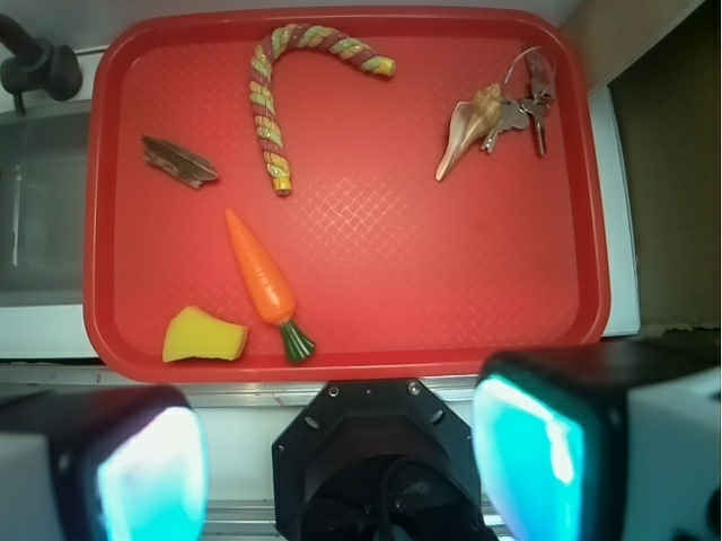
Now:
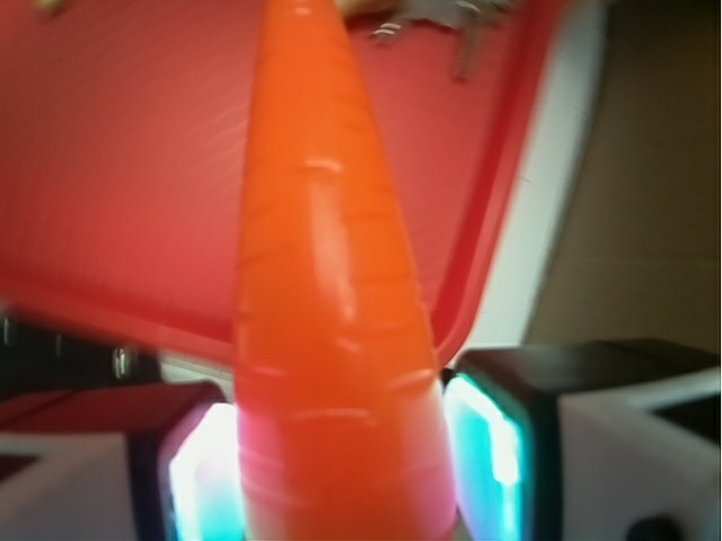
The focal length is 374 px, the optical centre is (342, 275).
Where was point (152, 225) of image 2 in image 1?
[395, 308]
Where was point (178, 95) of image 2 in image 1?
[384, 227]
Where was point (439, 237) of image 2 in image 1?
[564, 256]
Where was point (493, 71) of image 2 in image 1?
[556, 142]
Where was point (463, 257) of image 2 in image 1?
[584, 263]
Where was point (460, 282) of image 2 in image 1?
[589, 279]
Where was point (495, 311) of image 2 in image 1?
[615, 290]
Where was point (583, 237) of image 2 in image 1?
[652, 223]
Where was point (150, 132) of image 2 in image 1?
[375, 254]
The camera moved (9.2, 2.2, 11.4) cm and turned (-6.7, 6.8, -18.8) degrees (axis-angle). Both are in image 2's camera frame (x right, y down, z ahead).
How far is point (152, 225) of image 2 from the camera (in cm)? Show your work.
Same point in image 1: (395, 308)
Lens distortion: small
With the camera's turn undone = (395, 308) rotated by (6.7, -6.8, 18.8) degrees = (345, 273)
Parallax in x = 345 - 152 = 193 px
Pixels from centre = 345 - 342 = 3 px
Depth = (focal length * move right - pixels from centre * move ahead) / parallax = (374 * 9.2 - 3 * 11.4) / 193 = (3440.8 - 34.2) / 193 = 3406.6 / 193 = 17.7 cm
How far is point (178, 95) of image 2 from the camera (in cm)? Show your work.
Same point in image 1: (384, 227)
Lens distortion: small
With the camera's turn undone = (384, 227) rotated by (6.7, -6.8, 18.8) degrees = (361, 192)
Parallax in x = 361 - 178 = 183 px
Pixels from centre = 361 - 342 = 19 px
Depth = (focal length * move right - pixels from centre * move ahead) / parallax = (374 * 9.2 - 19 * 11.4) / 183 = (3440.8 - 216.6) / 183 = 3224.2 / 183 = 17.6 cm
